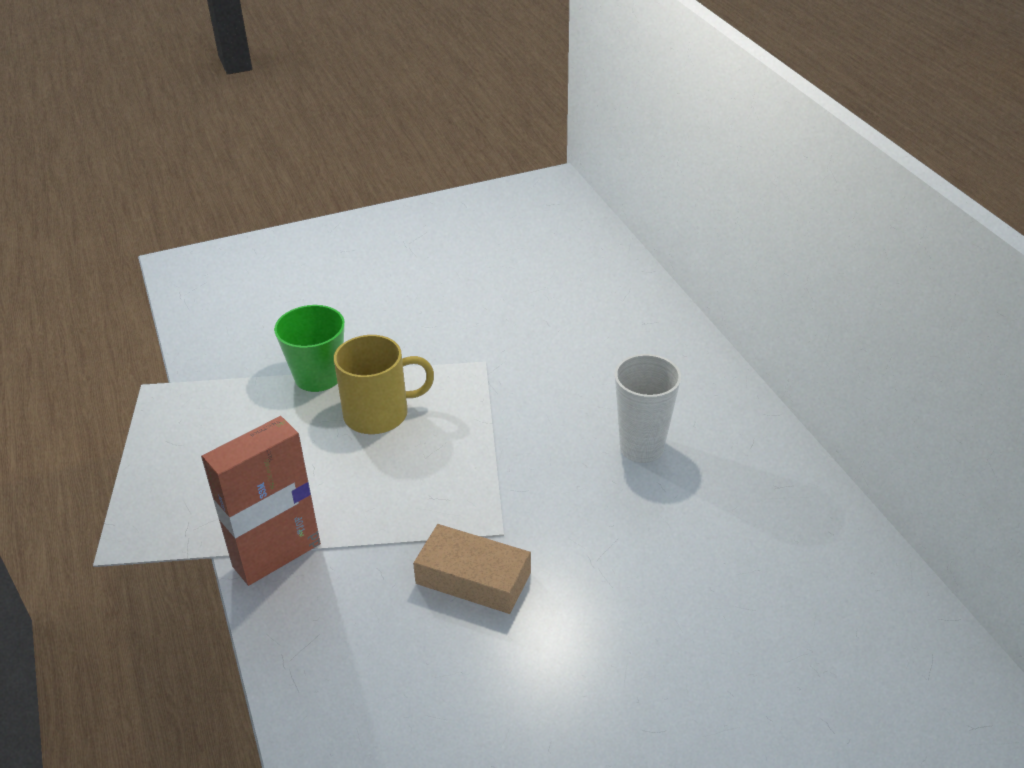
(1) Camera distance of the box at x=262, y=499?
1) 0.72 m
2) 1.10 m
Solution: 2
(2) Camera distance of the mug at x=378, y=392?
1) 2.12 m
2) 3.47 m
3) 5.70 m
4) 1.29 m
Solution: 4
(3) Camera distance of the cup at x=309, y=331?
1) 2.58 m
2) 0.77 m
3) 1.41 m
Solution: 3
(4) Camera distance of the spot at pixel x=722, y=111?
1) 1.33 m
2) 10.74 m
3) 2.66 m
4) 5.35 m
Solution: 1
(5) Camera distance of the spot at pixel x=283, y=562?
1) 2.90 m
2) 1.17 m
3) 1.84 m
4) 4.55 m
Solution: 2
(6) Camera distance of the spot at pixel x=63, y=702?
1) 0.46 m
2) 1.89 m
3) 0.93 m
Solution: 2
